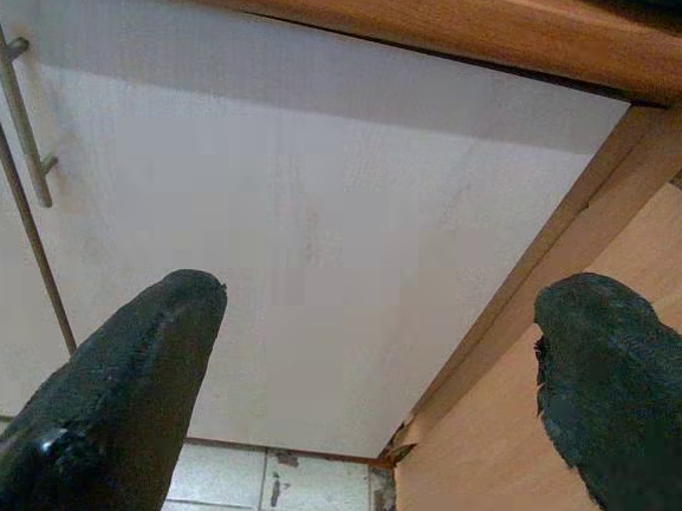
How far into the scene is point [109, 253], counting from the camera? [mm]
Answer:
About 420 millimetres
distance point [375, 158] and point [173, 146]
[mm]
Answer:
About 144 millimetres
Check whether point [375, 158] lies at a greater depth than point [213, 316].
Answer:
Yes
